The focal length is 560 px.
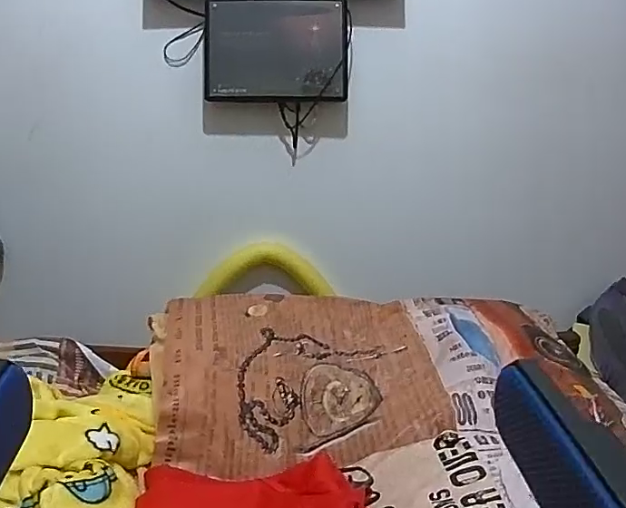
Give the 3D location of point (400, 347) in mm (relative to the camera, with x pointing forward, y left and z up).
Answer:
(878, -141, -151)

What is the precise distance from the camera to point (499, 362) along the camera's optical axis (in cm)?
80.3

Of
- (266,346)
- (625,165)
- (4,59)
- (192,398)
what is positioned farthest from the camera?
(625,165)

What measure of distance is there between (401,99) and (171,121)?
2.145ft

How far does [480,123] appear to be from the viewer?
1.56 meters

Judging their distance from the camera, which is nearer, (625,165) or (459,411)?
(459,411)

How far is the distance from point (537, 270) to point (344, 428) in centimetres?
119.6

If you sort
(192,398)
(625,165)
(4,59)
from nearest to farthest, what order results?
(192,398), (4,59), (625,165)

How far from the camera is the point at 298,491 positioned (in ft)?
1.80

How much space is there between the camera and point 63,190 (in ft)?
4.95

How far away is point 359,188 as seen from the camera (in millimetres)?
1585

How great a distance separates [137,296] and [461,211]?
100.2 cm

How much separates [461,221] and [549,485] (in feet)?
5.17

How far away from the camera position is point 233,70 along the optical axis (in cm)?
140.3

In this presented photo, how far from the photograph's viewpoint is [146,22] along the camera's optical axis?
4.636 feet

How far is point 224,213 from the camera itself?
1572 millimetres

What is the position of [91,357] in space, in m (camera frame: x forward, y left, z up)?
(1.004, 0.424, -0.208)

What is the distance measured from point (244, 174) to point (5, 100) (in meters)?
0.76

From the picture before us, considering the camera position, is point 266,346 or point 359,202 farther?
point 359,202

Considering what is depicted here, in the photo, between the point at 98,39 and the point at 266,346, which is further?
the point at 98,39

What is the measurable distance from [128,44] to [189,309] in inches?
37.04

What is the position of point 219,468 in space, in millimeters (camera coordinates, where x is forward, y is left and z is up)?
(657, 113, -272)

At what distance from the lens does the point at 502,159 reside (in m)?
1.59
